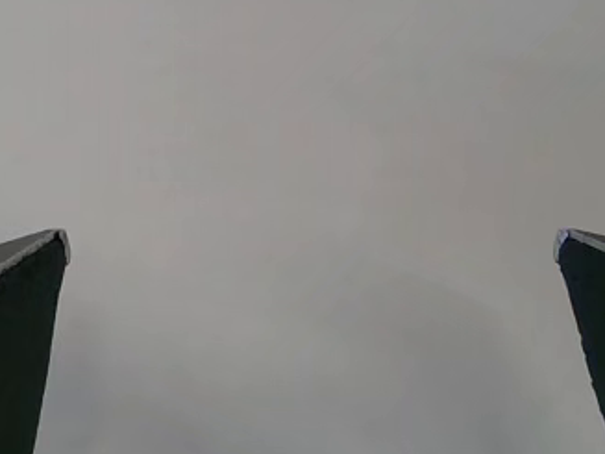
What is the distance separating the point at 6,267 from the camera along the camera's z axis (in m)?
0.08

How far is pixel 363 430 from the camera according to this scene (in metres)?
0.13

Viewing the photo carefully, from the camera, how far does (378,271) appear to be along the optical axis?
0.14 metres

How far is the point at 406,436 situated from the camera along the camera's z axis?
0.12 meters

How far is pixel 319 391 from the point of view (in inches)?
5.19

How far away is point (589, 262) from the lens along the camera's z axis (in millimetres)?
95

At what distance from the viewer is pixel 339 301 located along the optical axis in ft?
0.46

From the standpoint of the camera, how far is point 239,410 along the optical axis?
0.426ft

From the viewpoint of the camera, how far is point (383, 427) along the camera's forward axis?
0.414ft
